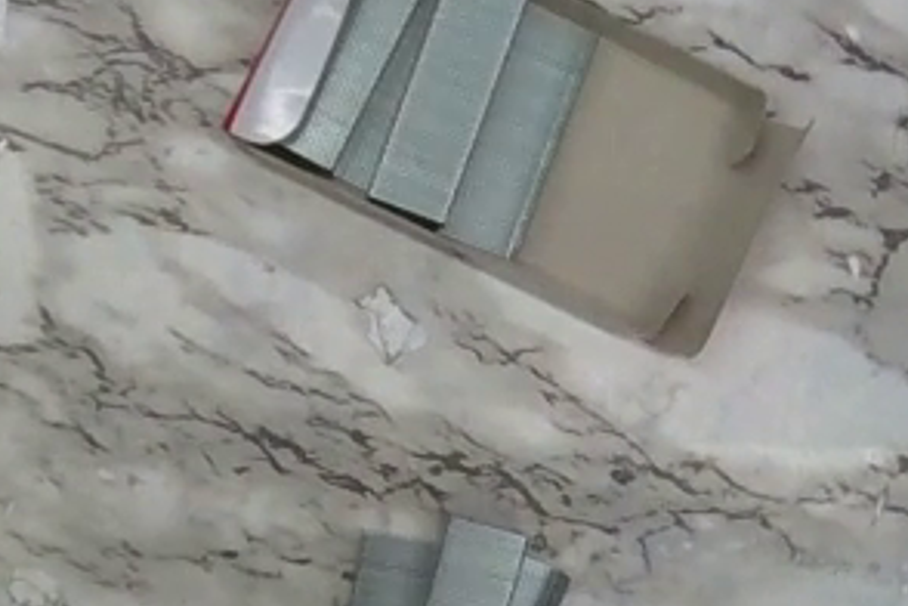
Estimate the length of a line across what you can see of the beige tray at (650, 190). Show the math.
True size ≈ 7.7 cm
Edges: (282, 16), (752, 243)
Size in the image = √((752 − 282)² + (243 − 16)²) = 522 px
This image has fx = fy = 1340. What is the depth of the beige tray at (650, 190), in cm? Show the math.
Distance from the camera = focal length × true size ÷ size in the image = 1340 × 7.7 ÷ 522 = 19.8 cm
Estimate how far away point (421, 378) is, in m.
0.207
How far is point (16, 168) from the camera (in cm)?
20.3
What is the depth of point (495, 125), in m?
0.199
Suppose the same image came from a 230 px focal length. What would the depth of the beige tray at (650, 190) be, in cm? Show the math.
Distance from the camera = focal length × true size ÷ size in the image = 230 × 7.7 ÷ 522 = 3.4 cm
